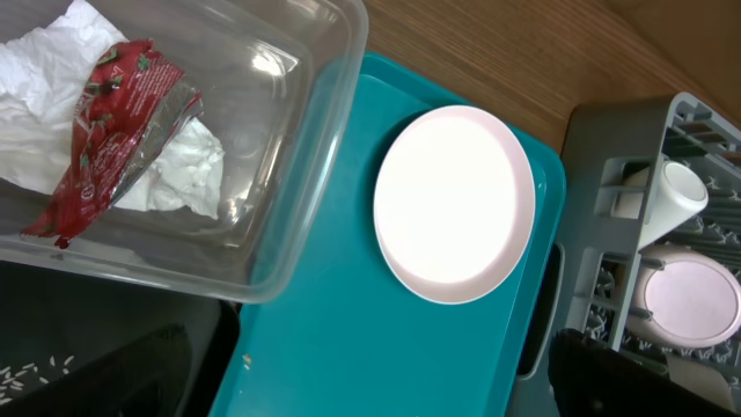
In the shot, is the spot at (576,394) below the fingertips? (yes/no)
yes
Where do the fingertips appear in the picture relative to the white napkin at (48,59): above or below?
below
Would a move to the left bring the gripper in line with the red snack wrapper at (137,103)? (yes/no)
yes
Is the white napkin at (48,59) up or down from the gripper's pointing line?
up
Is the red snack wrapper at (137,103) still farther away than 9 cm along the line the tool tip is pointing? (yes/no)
yes
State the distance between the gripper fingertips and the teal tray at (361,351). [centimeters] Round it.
around 27 cm
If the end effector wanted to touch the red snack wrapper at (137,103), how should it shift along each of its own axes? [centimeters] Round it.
left by 13 cm, up by 3 cm, forward by 15 cm
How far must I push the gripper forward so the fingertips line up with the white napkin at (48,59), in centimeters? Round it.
around 16 cm
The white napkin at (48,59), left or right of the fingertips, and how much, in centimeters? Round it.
left by 19 cm
